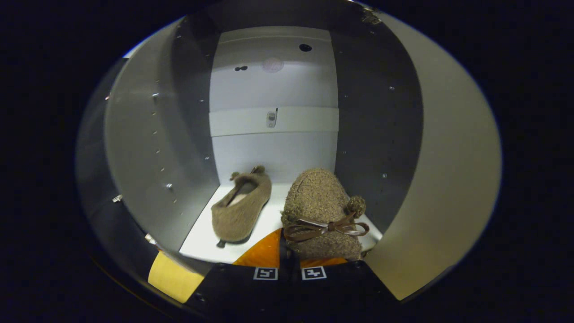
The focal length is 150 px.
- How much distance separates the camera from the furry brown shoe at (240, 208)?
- 21.8 cm
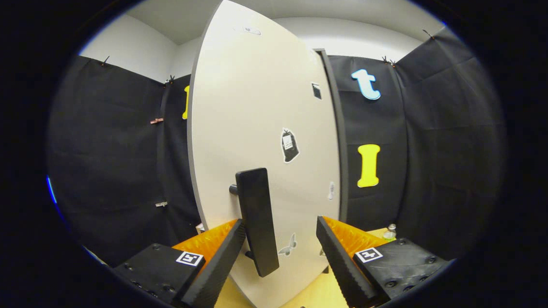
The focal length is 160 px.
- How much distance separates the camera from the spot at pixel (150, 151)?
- 84.8 cm
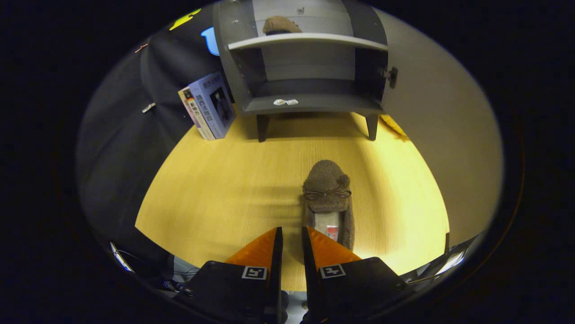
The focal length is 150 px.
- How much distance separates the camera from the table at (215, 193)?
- 31.7 cm
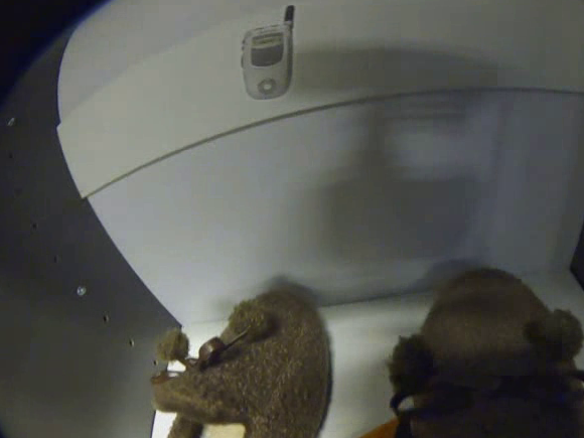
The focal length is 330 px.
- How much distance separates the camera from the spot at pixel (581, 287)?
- 16.3 cm
